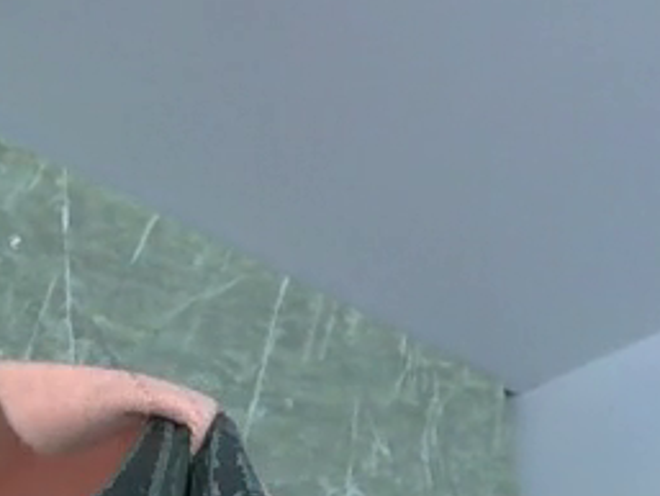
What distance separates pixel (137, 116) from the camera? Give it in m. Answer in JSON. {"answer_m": 0.776}
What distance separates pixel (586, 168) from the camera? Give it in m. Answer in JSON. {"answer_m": 0.850}
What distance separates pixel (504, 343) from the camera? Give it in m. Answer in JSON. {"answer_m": 1.070}
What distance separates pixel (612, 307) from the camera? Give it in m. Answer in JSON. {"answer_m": 1.021}
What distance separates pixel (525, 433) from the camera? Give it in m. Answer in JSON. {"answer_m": 1.128}
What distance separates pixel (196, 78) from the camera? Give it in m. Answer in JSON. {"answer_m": 0.748}
